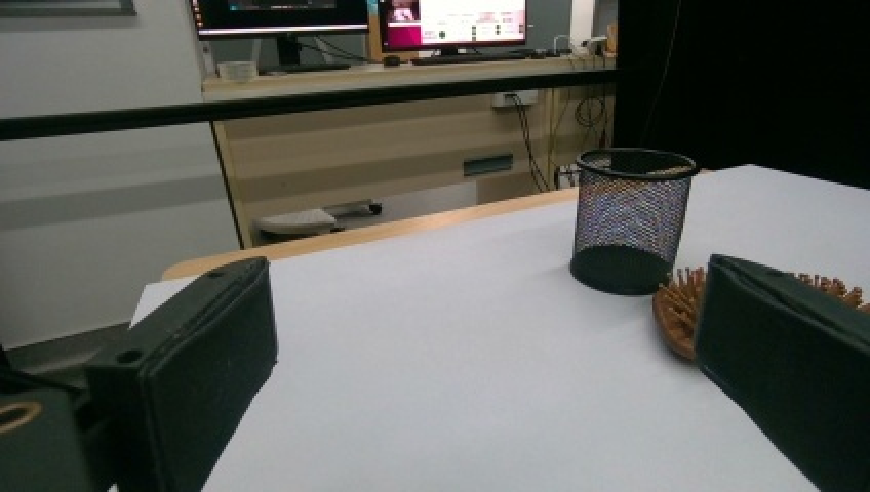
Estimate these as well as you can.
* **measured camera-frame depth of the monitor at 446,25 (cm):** 173.9
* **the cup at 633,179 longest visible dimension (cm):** 12.4
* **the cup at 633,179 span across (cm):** 7.6
